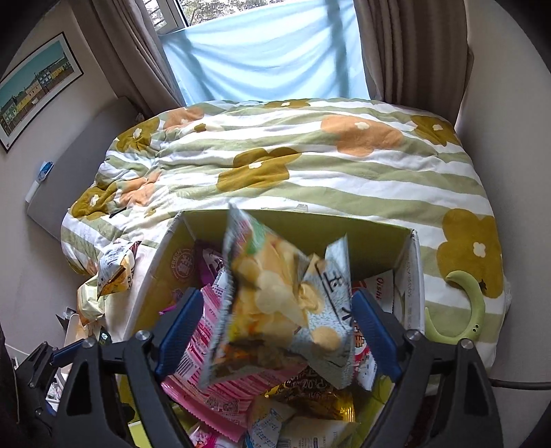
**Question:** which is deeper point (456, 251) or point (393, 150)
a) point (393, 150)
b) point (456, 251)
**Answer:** a

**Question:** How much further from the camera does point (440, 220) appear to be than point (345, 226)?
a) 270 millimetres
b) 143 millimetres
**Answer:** a

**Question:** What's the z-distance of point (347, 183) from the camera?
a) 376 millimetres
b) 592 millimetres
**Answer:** b

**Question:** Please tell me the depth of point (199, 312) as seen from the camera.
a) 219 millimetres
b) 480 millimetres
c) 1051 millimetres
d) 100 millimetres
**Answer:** d

